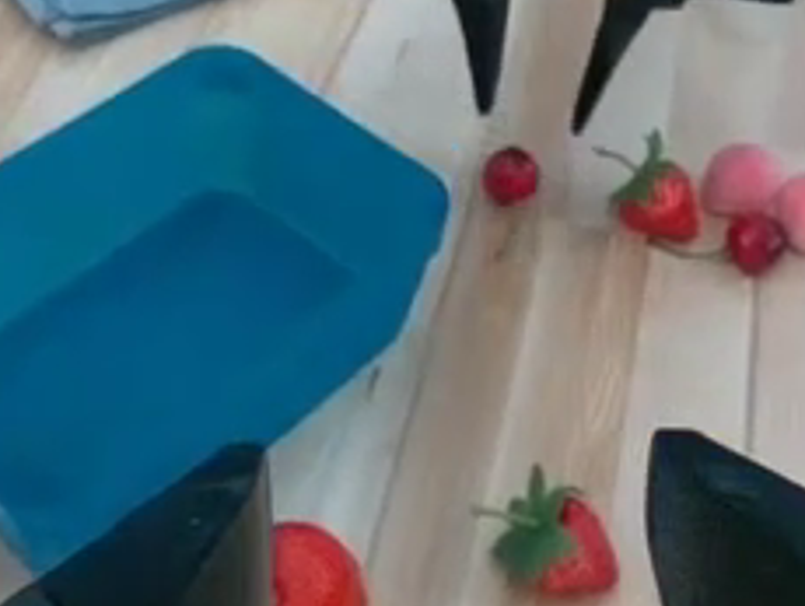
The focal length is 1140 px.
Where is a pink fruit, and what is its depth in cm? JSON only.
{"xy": [740, 173], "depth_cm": 47.9}
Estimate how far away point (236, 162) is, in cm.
47.3
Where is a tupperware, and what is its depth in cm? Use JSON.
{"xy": [110, 313], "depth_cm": 43.5}
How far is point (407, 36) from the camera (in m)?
0.558
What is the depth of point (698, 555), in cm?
9.3
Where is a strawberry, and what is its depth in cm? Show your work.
Location: (554, 544)
Endpoints: (518, 499), (589, 594)
Size in pixels = √((589 - 518)² + (594 - 499)²) = 119 px
Physical size ≈ 3.7 cm
Depth = focal length · physical size / size in pixels = 1140 · 3.7 / 119 = 35.4 cm
